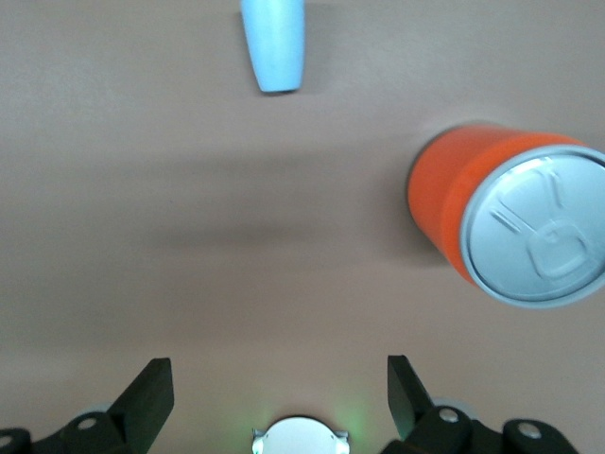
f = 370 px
The light-blue cup sits 39.4 cm from the gripper's fingertips.
The side offset from the fingertips to the orange can works out to 20.6 cm right.
The picture puts the orange can at a depth of 34.5 cm.
